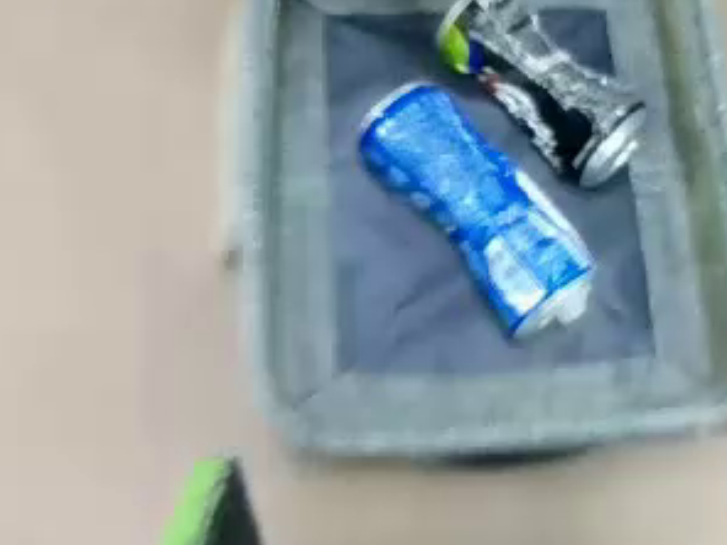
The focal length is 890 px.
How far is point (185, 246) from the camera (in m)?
0.454
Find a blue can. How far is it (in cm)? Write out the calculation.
Location: (475, 207)
Edge pixels: (384, 96), (574, 318)
Size in the image = √((574 − 384)² + (318 − 96)²) = 292 px
True size ≈ 14.0 cm
Depth = focal length × true size ÷ size in the image = 890 × 14.0 ÷ 292 = 42.7 cm
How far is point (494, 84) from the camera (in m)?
0.460
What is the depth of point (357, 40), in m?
0.484
